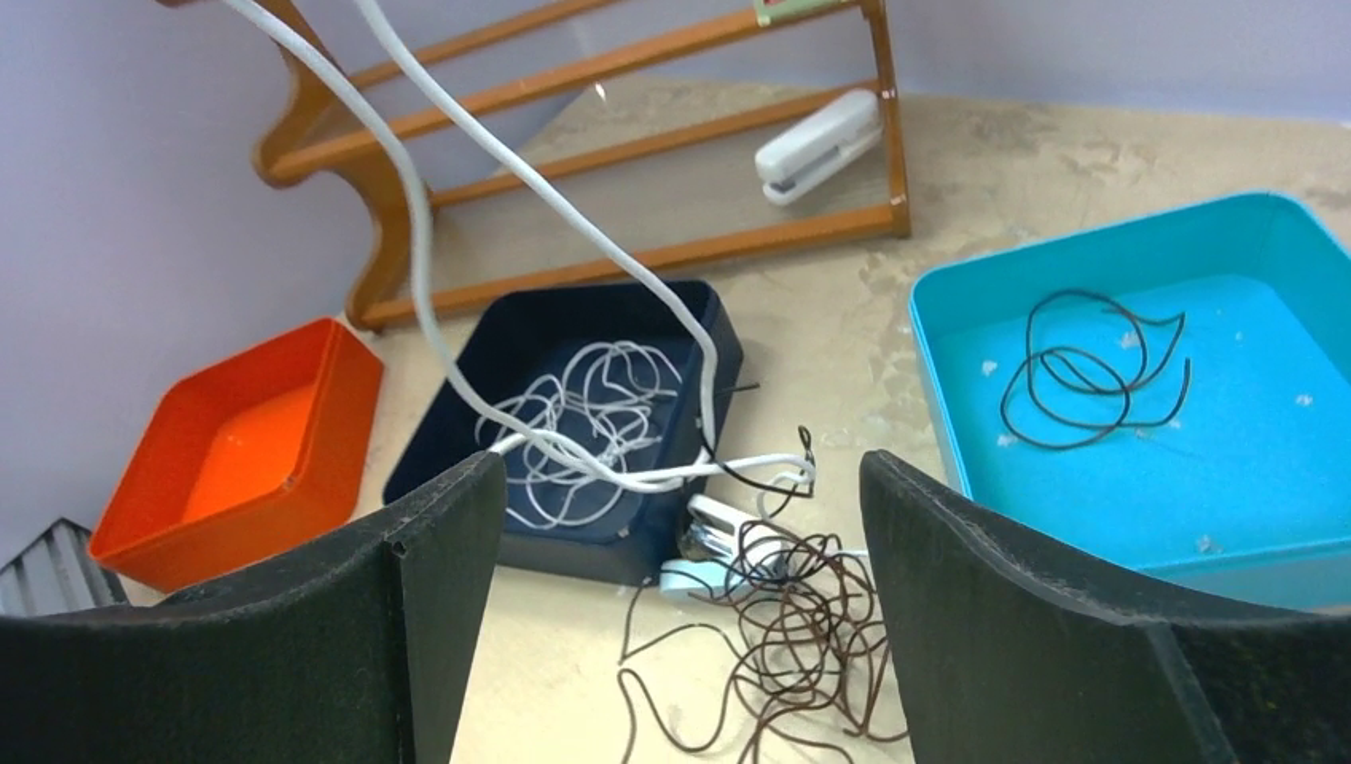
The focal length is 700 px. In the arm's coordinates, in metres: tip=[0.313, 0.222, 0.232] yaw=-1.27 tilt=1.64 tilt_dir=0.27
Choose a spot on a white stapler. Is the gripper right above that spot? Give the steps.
White stapler: pixel (821, 136)
Where the gripper would land: (861, 746)
Error right in the picture ≈ 0.050 m (as if seen from straight overhead; perspective puts the point's pixel left of the landing spot)
Error up in the picture ≈ 0.382 m
Picture right, in the arm's axes = (cos(yaw), sin(yaw)) = (cos(-1.27), sin(-1.27)) = (0.296, -0.955)
Picture up, in the arm's axes = (-sin(yaw), cos(yaw)) = (0.955, 0.296)
Move = error right * picture right + error up * picture up = 0.050 * (0.296, -0.955) + 0.382 * (0.955, 0.296) = (0.380, 0.065) m
New position = tip + move = (0.313, 0.222) + (0.380, 0.065) = (0.693, 0.287) m
Distance to move = sqrt(0.380^2 + 0.065^2) = 0.386 m
Lined up (within 0.02 m)? 0.386 >= 0.02, so no
